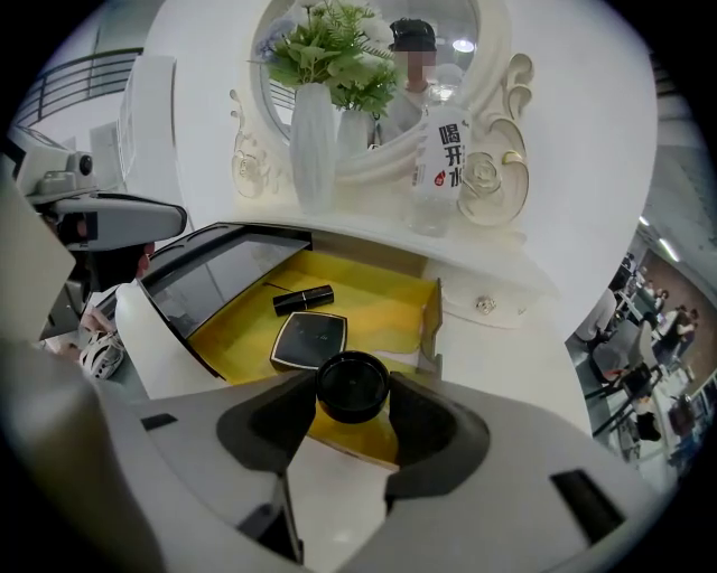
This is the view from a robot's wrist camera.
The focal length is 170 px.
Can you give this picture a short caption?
Gripper holding a round black item at a dressing table
Tell me the distance from the viewpoint to pixel <295, 376>. Give it in cm.
Its depth is about 8 cm.
Tell me the distance between the camera and the black lipstick located at <304, 297>. Give it in cm.
It's 20 cm away.
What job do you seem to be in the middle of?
I seem to be putting cosmetics into a yellow-lined box or taking them out.
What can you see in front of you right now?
My gripper is holding a round black container over an open yellow-lined box with a black tube and a square black case inside, on a white dressing table with a mirror, a vase of flowers and a plastic bottle.
Determine the distance from the black lipstick located at <304, 297> to the box located at <380, 293>. Give it in cm.
Looks like 10 cm.
